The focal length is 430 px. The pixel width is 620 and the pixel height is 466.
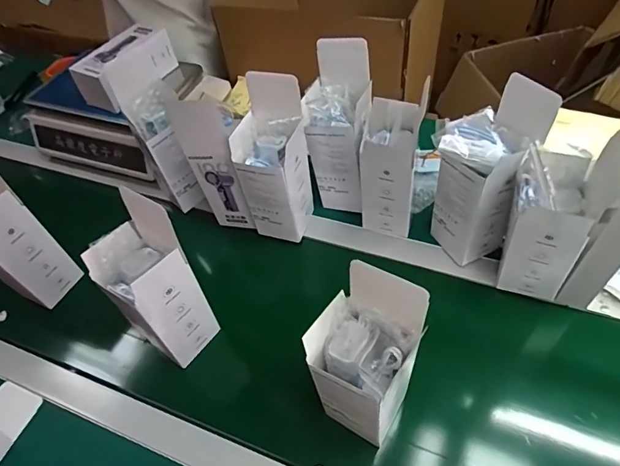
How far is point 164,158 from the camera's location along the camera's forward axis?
64.0 cm

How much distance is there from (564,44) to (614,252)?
143.5 cm

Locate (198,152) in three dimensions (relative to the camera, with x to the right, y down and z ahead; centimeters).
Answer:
(-14.8, -10.7, 57.4)

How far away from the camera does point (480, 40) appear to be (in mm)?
1726

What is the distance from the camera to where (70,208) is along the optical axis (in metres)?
1.287

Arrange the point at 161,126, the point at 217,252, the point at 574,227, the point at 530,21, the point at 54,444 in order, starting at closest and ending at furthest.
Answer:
the point at 574,227, the point at 54,444, the point at 161,126, the point at 217,252, the point at 530,21

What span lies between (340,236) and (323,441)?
1.166ft

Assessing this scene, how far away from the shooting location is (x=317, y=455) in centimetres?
73.1

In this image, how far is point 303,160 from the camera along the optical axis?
603 mm

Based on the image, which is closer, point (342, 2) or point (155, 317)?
point (155, 317)

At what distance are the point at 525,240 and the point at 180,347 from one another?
1.420 ft

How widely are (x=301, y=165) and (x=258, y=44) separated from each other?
18.29 inches

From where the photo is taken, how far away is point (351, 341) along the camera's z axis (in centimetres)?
38.4

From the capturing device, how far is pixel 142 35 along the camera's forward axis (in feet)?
2.462

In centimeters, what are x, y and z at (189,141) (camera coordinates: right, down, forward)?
(-15.8, -11.9, 56.2)

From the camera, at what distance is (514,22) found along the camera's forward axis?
1.588 metres

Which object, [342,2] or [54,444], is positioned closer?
[54,444]

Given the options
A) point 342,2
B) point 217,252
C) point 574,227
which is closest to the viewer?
point 574,227

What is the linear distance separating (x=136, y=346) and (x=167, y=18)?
26.59 inches

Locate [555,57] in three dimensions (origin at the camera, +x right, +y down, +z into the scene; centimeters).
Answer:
(90.6, -64.4, 159.0)

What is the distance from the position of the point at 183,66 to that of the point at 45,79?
0.977ft

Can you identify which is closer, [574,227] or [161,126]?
[574,227]

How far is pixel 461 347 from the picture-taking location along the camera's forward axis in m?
0.767
